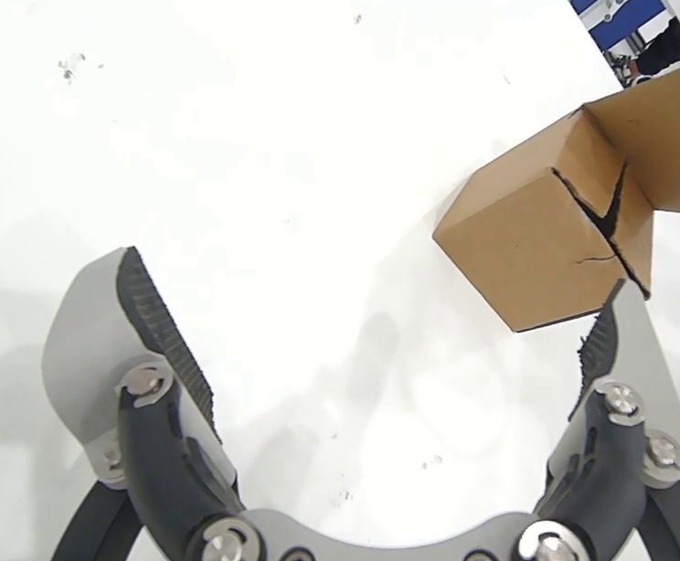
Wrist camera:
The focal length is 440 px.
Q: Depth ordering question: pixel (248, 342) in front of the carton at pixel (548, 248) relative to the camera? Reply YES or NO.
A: YES
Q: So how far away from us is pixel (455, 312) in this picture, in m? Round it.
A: around 0.24 meters
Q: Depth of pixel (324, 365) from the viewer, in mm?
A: around 186 millimeters
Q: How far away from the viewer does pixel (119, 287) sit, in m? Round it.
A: around 0.09 meters
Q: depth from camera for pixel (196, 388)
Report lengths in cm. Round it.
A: around 9 centimeters
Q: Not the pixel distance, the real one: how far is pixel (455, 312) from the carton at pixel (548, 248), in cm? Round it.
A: around 6 centimeters
